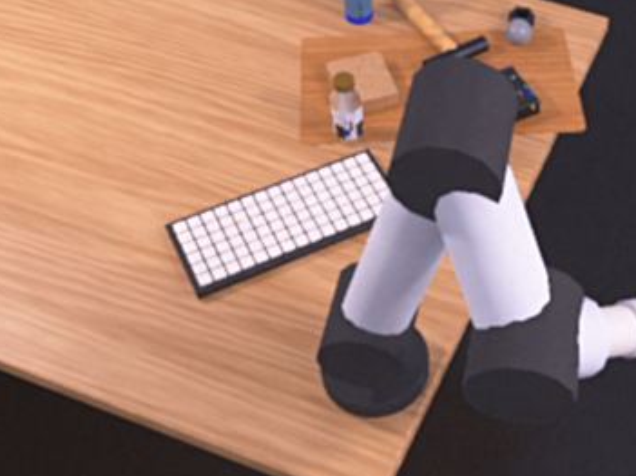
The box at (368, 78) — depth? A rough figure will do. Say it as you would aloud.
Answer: one hundred fifty-one centimetres
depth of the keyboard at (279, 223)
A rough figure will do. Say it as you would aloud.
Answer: one hundred thirty-six centimetres
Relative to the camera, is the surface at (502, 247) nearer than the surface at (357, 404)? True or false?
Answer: true
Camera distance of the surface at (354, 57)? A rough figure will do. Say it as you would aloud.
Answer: one hundred fifty-four centimetres
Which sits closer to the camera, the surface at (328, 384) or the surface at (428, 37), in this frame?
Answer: the surface at (328, 384)
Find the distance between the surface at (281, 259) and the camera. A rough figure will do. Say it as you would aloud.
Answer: one hundred thirty-three centimetres
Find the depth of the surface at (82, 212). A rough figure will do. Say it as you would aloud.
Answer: one hundred forty-three centimetres
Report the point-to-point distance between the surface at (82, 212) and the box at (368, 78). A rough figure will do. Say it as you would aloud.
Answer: forty-five centimetres
